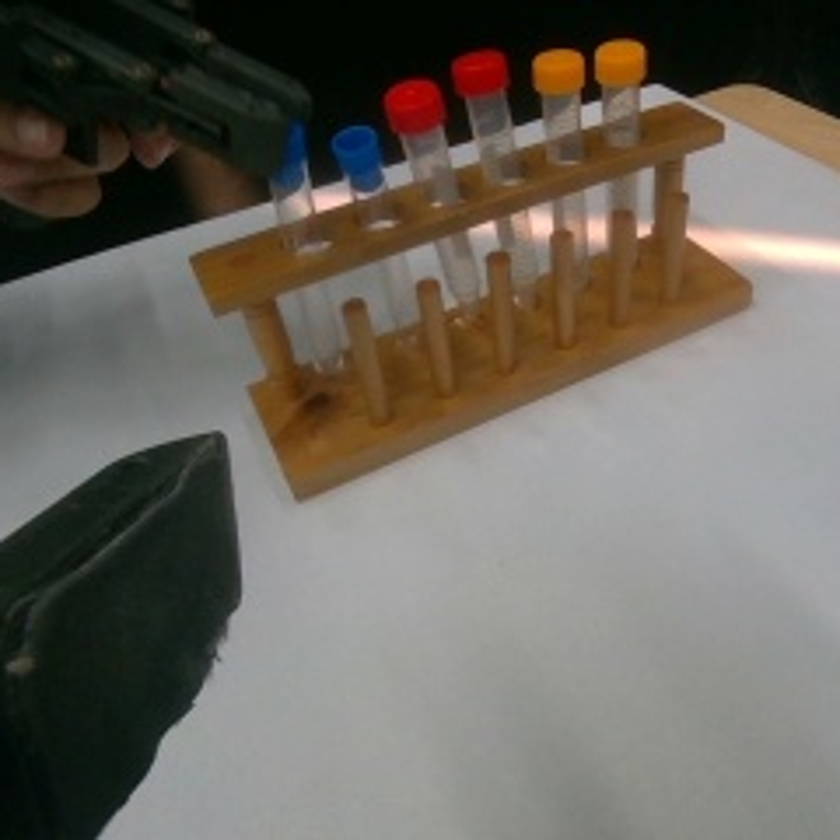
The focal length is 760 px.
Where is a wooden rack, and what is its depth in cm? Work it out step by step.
Position in the image: (439, 376)
Edge pixels: (267, 369), (686, 201)
Apparent size = √((686 - 267)² + (369 - 201)²) = 451 px
Physical size ≈ 19.6 cm
Distance = focal length · physical size / apparent size = 760 · 19.6 / 451 = 33.0 cm
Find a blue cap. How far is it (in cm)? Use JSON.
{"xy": [355, 141], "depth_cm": 28.1}
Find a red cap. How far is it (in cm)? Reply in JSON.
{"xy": [411, 99], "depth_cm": 27.6}
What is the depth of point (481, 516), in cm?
30.3
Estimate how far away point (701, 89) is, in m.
1.511
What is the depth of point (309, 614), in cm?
27.5
